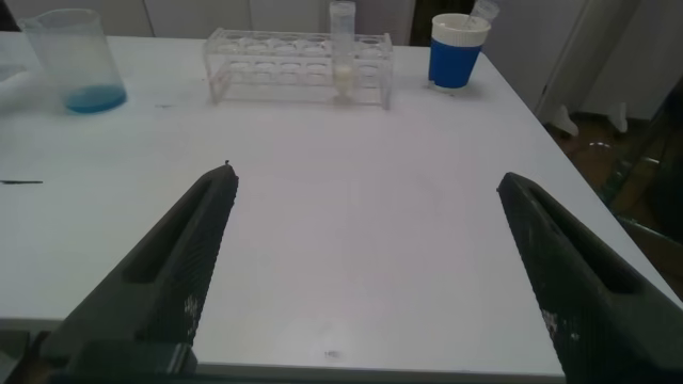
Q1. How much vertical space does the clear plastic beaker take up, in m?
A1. 0.101m

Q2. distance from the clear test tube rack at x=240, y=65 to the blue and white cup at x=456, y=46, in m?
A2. 0.288m

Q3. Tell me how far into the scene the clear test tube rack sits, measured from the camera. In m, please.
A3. 0.464m

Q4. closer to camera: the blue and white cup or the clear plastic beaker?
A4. the clear plastic beaker

